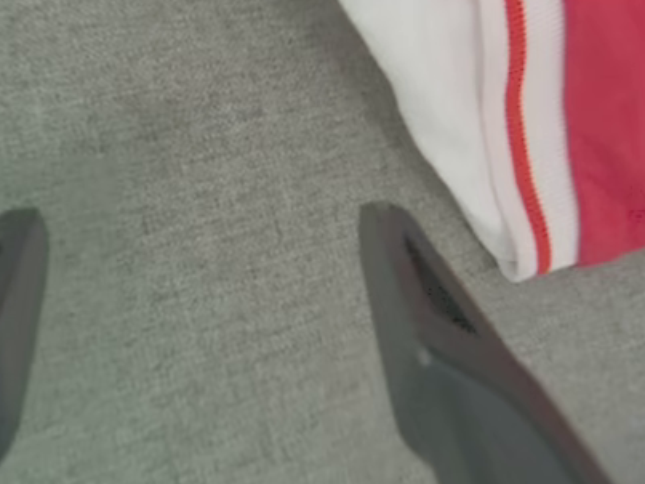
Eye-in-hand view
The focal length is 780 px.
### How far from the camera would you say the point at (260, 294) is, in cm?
15.2 centimeters.

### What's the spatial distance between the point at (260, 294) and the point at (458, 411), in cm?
7.6 centimeters.

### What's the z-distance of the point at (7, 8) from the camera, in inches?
5.1 inches.

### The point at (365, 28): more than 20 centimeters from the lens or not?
No.

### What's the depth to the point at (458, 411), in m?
0.081 meters.

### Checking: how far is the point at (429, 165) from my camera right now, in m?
0.168 meters.

